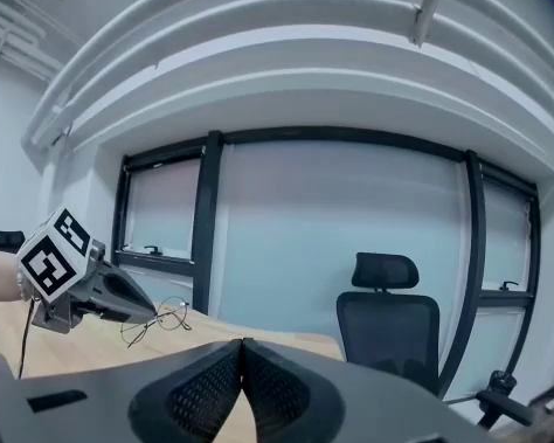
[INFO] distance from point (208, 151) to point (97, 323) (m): 1.05
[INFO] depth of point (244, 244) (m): 1.00
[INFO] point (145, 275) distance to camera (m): 1.04
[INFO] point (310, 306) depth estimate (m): 0.90
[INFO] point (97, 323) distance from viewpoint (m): 0.35
